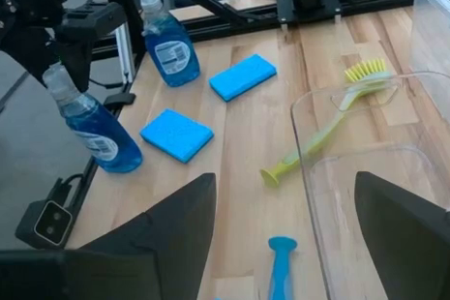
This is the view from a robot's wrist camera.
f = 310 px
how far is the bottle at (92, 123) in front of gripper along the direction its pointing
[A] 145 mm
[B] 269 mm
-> B
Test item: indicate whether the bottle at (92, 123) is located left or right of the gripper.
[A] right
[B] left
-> B
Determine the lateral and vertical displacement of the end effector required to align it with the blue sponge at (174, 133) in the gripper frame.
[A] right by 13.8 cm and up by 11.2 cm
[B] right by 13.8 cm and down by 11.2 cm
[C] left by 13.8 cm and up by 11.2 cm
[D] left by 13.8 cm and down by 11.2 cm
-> D
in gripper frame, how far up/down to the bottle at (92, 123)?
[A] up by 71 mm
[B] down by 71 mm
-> B
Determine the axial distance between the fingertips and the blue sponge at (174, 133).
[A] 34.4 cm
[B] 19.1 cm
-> A
